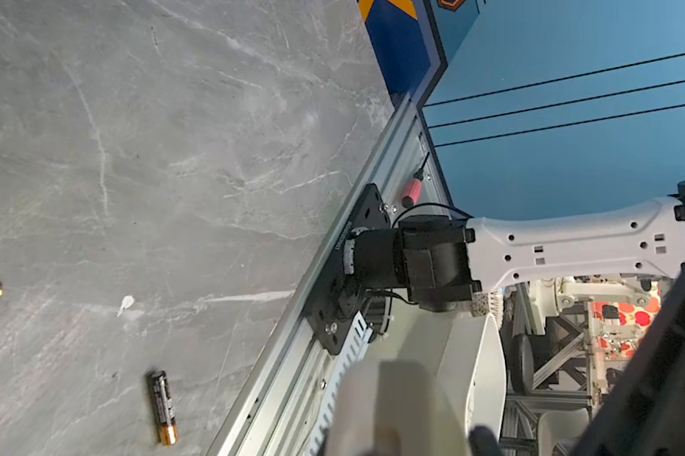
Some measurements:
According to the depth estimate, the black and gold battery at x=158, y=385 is 317 mm from the camera.
